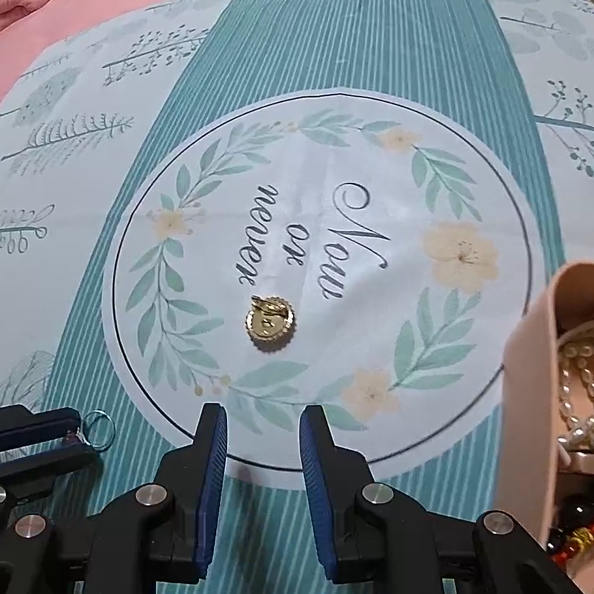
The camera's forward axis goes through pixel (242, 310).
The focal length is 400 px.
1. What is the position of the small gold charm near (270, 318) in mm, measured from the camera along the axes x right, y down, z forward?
[5, -1, 160]
